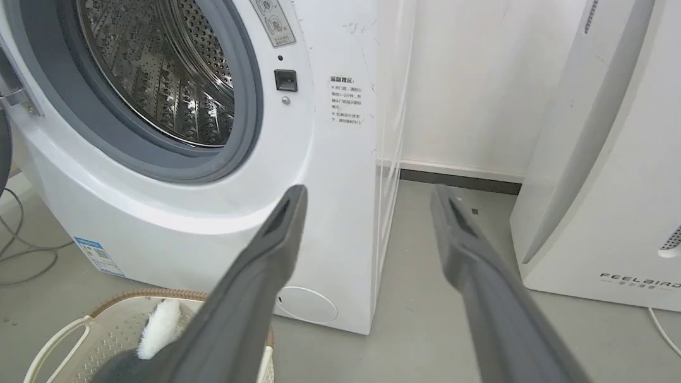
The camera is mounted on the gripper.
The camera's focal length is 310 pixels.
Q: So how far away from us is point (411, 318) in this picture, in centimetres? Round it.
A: 63 cm
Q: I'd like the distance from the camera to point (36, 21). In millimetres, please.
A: 390 mm
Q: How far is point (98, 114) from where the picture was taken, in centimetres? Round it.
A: 48 cm
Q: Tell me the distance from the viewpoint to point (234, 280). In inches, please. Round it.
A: 3 in
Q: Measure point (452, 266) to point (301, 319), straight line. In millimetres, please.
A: 568 mm
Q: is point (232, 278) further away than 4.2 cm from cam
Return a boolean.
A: true
